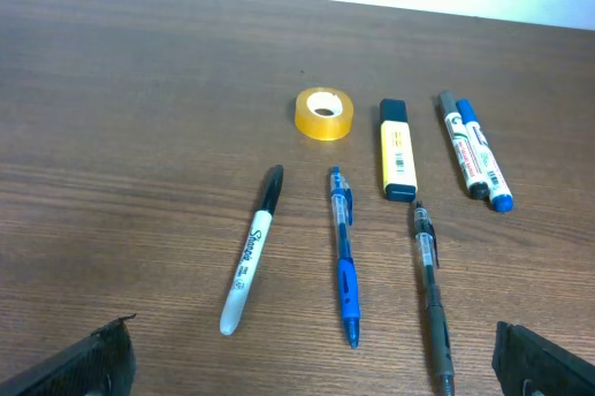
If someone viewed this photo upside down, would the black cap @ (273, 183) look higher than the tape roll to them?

yes

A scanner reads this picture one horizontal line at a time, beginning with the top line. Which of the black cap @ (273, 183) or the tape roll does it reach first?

the tape roll

